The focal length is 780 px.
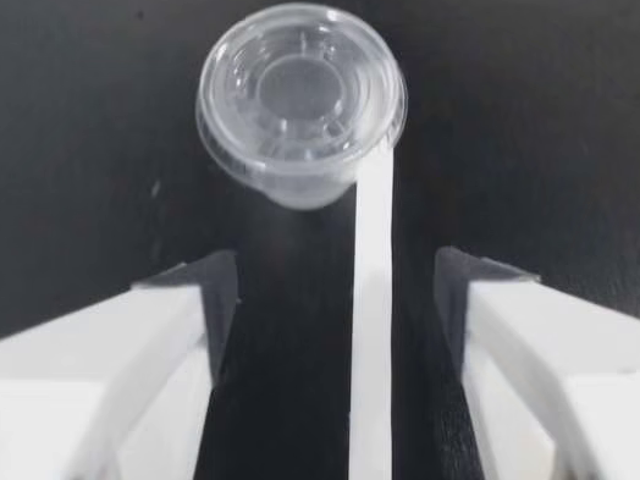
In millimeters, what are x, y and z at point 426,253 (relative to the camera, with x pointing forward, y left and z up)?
(183, -25, -3)

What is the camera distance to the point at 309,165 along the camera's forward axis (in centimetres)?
16.5

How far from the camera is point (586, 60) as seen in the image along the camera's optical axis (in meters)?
0.203

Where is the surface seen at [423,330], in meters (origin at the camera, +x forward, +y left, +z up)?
(0.175, -0.023, -0.020)

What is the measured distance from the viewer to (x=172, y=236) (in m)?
0.187

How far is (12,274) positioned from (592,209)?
138 mm

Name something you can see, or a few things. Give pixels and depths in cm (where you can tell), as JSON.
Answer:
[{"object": "white strip", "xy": [373, 347], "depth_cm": 17.3}, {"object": "cup", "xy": [301, 103]}]

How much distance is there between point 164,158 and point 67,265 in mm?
35

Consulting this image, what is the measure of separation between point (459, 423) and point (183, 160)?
0.091m

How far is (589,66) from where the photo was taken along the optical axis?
20.2 centimetres

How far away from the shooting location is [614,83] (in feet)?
0.655

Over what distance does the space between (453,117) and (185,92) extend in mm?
69

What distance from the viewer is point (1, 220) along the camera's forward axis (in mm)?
190

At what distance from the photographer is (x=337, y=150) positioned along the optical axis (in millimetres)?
165

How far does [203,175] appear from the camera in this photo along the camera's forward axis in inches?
7.59
